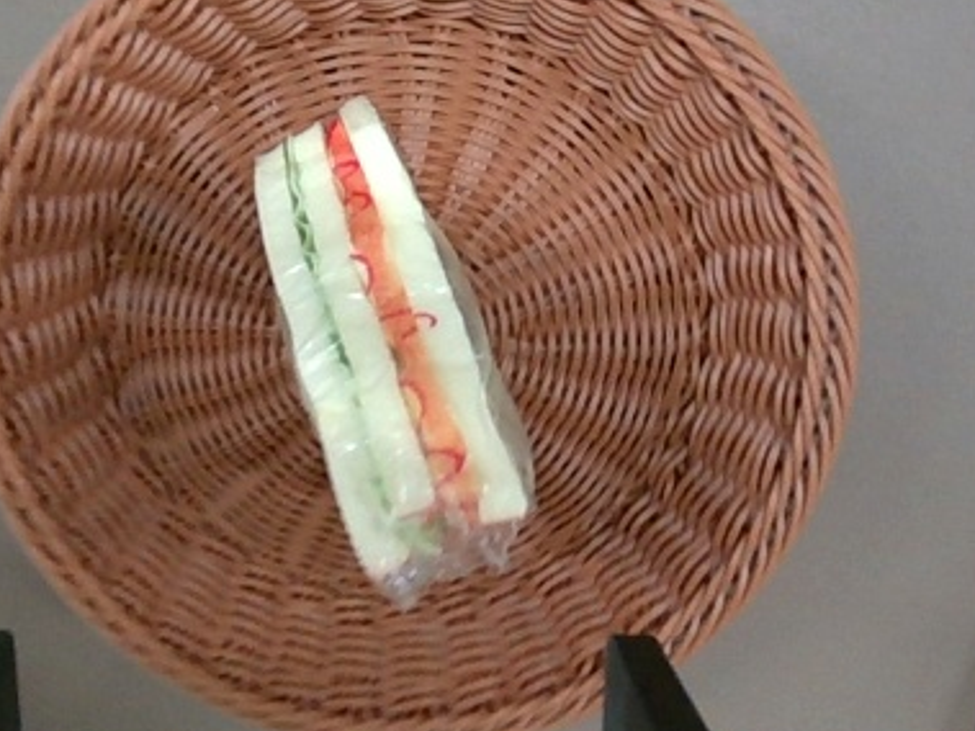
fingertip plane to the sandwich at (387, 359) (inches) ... 4.8
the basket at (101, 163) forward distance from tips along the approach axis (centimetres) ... 19.3
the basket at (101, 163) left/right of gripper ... left
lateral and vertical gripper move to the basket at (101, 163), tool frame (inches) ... 3.4 left and 3.1 up
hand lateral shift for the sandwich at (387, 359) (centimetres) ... 1.1 right
